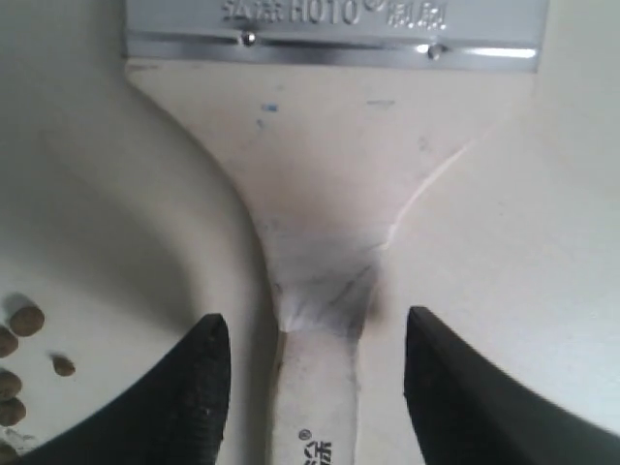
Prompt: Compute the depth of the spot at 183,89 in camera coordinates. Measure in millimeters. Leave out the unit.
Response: 109

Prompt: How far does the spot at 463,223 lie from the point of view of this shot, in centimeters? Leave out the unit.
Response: 13.1

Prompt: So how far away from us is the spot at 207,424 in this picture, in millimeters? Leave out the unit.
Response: 99

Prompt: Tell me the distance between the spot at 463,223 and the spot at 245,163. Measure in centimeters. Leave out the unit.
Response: 6.2

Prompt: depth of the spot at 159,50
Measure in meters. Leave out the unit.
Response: 0.107

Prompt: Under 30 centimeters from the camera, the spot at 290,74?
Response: Yes

